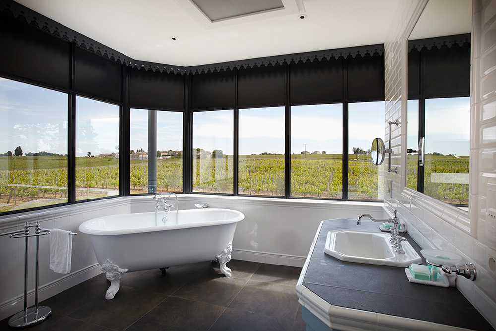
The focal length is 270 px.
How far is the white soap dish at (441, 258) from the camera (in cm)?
115.0
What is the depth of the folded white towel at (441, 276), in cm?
123.0
